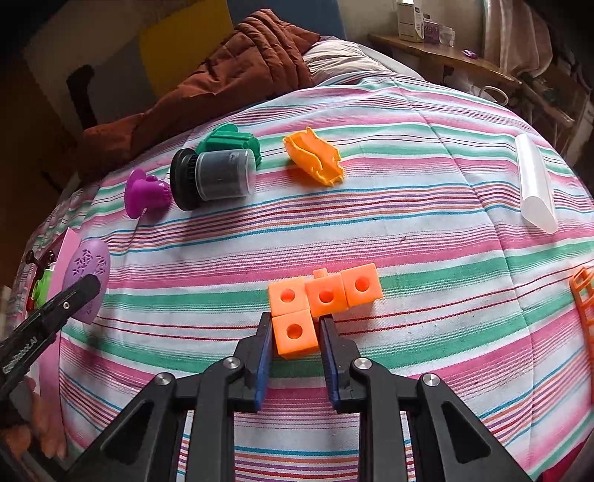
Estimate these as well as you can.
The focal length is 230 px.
**Question:** Need the farther of the orange linked cubes @ (323, 300) and the surface at (236, 85) from the camera.
**Answer:** The surface at (236, 85)

**Question:** The surface at (334, 351) nearer to the lens than the surface at (147, 252)?
**Answer:** Yes

**Question:** Of the two, the surface at (162, 151) and the surface at (295, 354), which is closest to the camera?
**Answer:** The surface at (295, 354)

